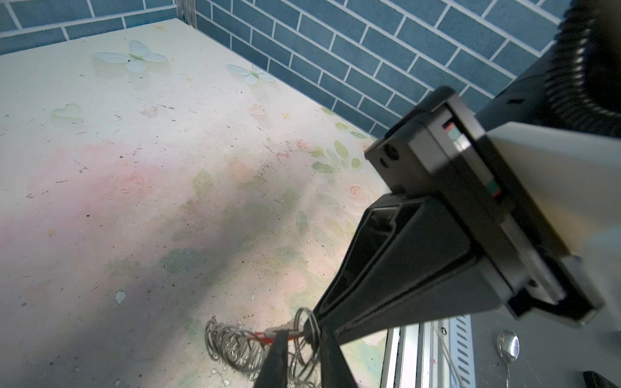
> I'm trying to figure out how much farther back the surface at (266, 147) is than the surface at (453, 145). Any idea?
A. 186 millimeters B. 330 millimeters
B
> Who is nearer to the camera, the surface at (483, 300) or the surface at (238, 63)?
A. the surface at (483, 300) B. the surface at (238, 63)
A
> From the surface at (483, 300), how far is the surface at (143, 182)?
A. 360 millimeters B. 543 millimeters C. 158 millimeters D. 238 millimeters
A
